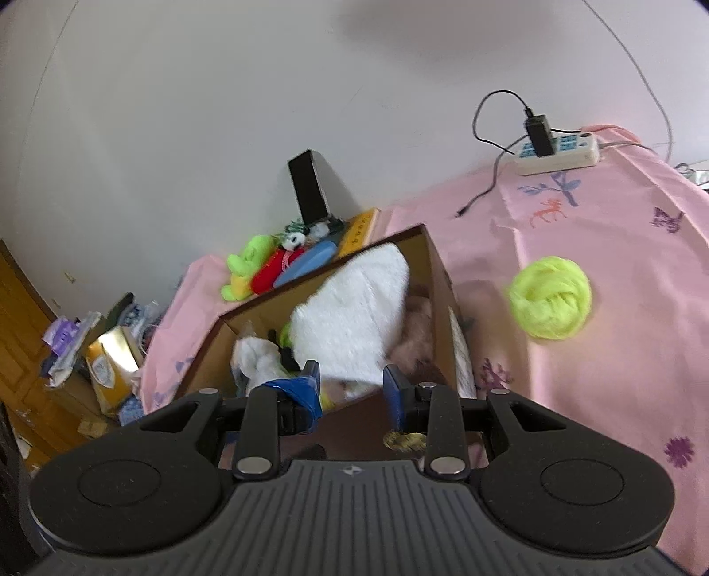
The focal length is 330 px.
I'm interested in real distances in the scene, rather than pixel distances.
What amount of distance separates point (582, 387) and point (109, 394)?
1024 mm

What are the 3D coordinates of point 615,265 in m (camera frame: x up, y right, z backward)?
(0.023, 0.276, -0.268)

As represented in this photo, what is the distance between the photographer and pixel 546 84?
1.513ft

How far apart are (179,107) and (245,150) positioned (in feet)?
0.730

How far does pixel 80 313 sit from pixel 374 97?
191.5 cm

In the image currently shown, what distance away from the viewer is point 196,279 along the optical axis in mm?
834

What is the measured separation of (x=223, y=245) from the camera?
2.884 feet

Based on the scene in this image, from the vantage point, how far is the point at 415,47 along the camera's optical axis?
1.591 feet

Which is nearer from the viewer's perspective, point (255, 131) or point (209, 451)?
point (209, 451)

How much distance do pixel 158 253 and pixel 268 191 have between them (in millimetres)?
506

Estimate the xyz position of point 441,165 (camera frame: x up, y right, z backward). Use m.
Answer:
(0.247, 0.177, -0.627)

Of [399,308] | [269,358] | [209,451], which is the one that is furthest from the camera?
[269,358]

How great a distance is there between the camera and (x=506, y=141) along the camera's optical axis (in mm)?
558

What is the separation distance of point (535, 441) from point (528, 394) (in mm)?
207

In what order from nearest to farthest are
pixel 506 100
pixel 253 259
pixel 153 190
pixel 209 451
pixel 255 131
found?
pixel 209 451, pixel 506 100, pixel 255 131, pixel 253 259, pixel 153 190

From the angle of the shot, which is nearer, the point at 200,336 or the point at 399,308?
the point at 399,308

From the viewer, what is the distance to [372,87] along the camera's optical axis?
0.553 metres

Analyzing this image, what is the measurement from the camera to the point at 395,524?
0.141ft

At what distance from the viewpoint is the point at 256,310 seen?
422mm

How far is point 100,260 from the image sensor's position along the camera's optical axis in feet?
3.520

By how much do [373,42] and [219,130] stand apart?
1.321 ft

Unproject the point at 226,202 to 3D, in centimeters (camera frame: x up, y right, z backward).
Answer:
(21.8, -33.1, -78.9)
